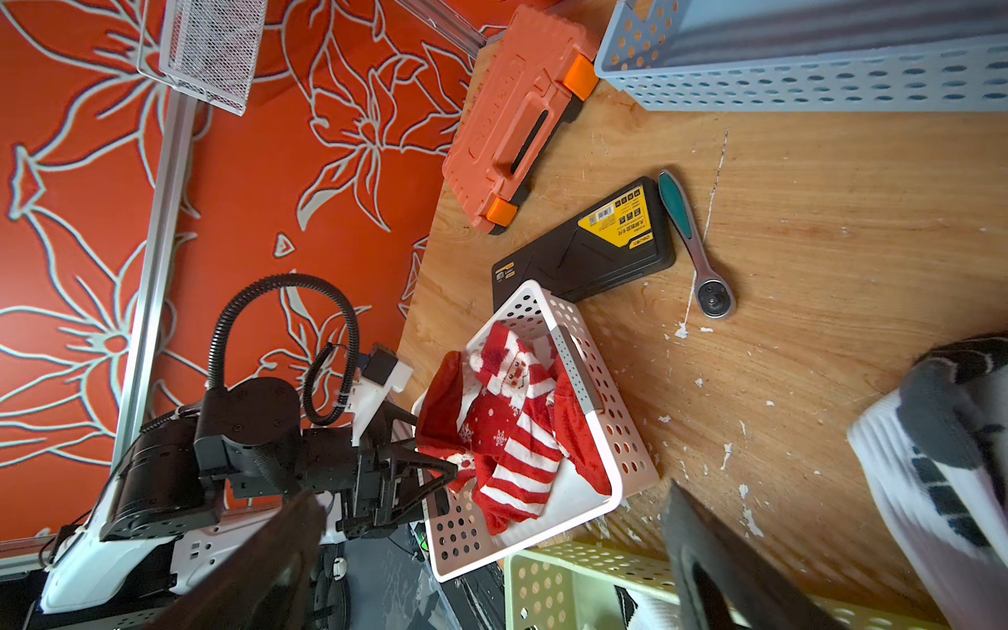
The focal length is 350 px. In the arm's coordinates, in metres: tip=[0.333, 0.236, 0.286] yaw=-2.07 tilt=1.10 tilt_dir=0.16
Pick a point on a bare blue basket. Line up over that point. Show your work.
Bare blue basket: at (764, 66)
Going straight down, the gripper lands at: (778, 462)
Gap right in the picture ≈ 0.061 m (as if seen from straight overhead; perspective puts the point's pixel left of the landing spot)
Gap up in the picture ≈ 0.236 m
Picture right, in the arm's axes = (cos(yaw), sin(yaw)) = (cos(-2.07), sin(-2.07)) = (-0.479, -0.878)
Picture up, in the arm's axes = (-sin(yaw), cos(yaw)) = (0.878, -0.479)
Move = gap right × picture right + gap up × picture up = 0.061 × (-0.479, -0.878) + 0.236 × (0.878, -0.479) = (0.178, -0.167) m
Goal = tip + move = (0.333, 0.236) + (0.178, -0.167) = (0.511, 0.069) m
Distance to move = √(0.178² + (-0.167)²) = 0.244 m
Lined up before moving (within 0.02 m)? 0.244 ≥ 0.02, so no
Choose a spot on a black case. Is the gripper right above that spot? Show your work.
Black case: at (572, 261)
Going straight down, the gripper lands at: (778, 462)
Gap right in the picture ≈ -0.148 m
Gap up in the picture ≈ 0.195 m
Picture right, in the arm's axes = (cos(yaw), sin(yaw)) = (cos(-2.07), sin(-2.07)) = (-0.479, -0.878)
Picture up, in the arm's axes = (-sin(yaw), cos(yaw)) = (0.878, -0.479)
Move = gap right × picture right + gap up × picture up = -0.148 × (-0.479, -0.878) + 0.195 × (0.878, -0.479) = (0.242, 0.037) m
Goal = tip + move = (0.333, 0.236) + (0.242, 0.037) = (0.575, 0.273) m
Distance to move = √(0.242² + 0.037²) = 0.245 m
Lined up (within 0.02 m)? 0.245 ≥ 0.02, so no
